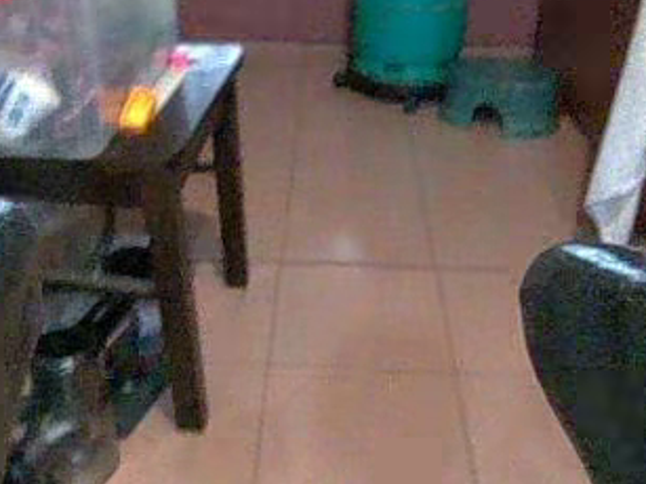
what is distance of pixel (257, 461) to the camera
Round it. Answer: around 116 cm
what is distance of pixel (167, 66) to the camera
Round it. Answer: around 118 cm
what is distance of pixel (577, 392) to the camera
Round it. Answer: around 10 cm
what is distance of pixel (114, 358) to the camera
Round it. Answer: around 114 cm
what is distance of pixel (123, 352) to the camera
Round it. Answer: around 115 cm
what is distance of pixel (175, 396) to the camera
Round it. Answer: around 117 cm
